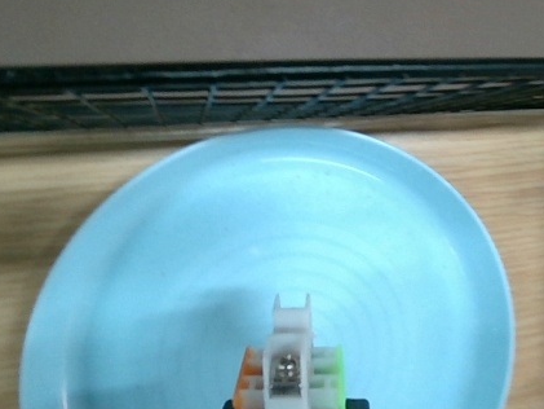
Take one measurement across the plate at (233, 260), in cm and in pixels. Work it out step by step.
Physical size ≈ 19.6 cm
Edges: (33, 312), (511, 299)
Size in pixels = √((511 − 33)² + (312 − 299)²) = 478 px
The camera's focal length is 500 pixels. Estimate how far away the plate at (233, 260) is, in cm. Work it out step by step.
Distance from the camera = focal length × physical size ÷ size in pixels = 500 × 19.6 ÷ 478 = 20.5 cm
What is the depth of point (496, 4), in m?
0.380
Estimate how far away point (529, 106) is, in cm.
23.2
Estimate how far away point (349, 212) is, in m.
0.214
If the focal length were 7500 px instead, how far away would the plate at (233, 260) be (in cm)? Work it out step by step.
Distance from the camera = focal length × physical size ÷ size in pixels = 7500 × 19.6 ÷ 478 = 307.5 cm
